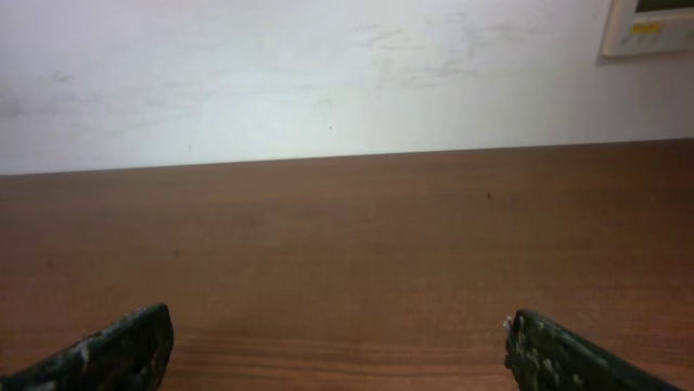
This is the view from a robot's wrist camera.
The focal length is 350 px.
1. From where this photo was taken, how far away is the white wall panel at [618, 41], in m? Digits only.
0.514
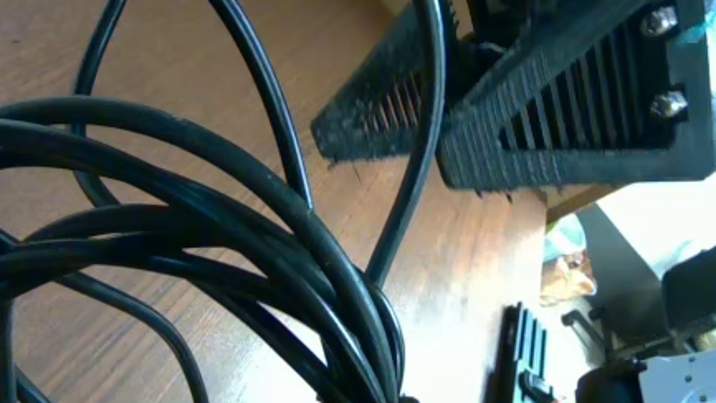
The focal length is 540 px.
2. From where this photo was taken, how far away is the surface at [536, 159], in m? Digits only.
0.136
